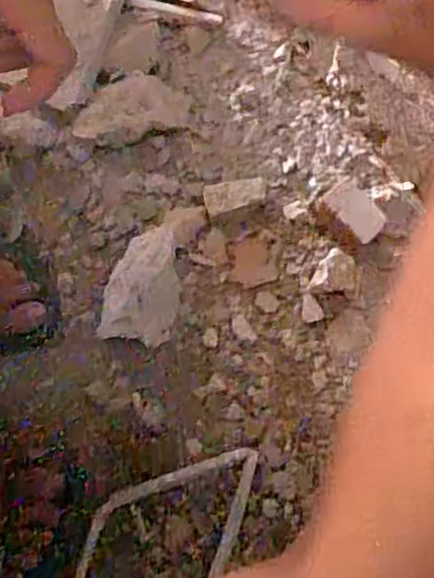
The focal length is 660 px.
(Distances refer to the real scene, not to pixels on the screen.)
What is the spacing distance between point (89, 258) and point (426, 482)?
0.395 metres

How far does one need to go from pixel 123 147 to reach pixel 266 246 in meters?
0.190

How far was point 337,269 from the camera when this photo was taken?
676mm

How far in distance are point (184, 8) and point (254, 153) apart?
0.627ft

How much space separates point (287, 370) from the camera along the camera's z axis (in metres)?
0.665

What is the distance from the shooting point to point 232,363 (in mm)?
669

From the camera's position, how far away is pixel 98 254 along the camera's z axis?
0.695 meters

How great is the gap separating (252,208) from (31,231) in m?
0.232

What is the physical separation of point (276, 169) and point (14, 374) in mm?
339

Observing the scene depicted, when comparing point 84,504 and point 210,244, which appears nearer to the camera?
point 84,504

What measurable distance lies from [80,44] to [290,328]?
1.213ft

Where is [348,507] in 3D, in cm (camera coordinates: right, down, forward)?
(12.7, 20.7, 66.9)

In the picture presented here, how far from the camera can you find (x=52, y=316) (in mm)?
677

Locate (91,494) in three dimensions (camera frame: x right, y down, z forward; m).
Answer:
(-0.113, 0.181, 0.630)

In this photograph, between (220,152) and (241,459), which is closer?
(241,459)

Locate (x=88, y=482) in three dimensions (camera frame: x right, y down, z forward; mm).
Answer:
(-116, 173, 634)

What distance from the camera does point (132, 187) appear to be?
27.85 inches

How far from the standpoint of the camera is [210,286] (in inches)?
26.84

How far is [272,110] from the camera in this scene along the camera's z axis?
2.381ft

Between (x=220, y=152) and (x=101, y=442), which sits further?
(x=220, y=152)

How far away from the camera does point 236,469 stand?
0.641m
